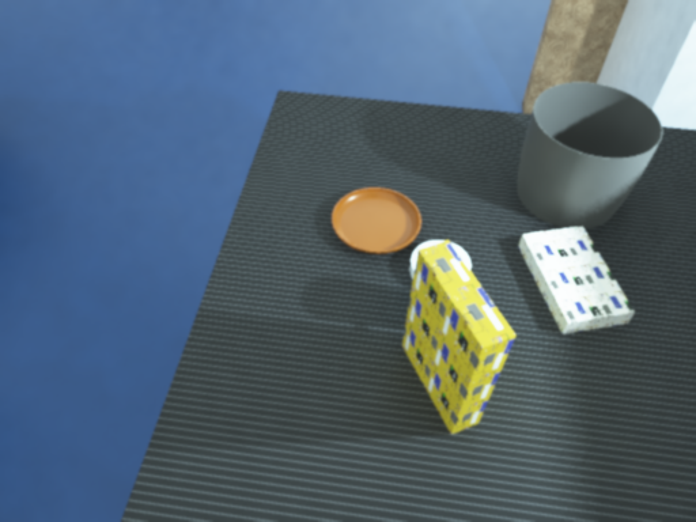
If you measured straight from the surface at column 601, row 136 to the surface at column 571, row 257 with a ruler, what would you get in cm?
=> 30 cm
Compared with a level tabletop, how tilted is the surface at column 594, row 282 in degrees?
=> 0°
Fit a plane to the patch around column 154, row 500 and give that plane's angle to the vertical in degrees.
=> 90°
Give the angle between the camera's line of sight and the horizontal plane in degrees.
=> 50°
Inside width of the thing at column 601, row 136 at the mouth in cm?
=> 21 cm
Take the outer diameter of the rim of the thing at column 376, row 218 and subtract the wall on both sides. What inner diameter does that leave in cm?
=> 16 cm
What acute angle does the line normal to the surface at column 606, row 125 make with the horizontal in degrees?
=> 3°
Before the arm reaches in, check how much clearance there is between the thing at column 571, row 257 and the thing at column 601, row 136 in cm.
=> 2 cm
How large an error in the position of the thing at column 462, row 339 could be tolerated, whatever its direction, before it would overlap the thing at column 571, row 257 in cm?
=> 21 cm
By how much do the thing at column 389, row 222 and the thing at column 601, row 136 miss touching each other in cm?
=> 21 cm
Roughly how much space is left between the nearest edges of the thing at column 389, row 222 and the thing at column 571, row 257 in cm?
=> 18 cm
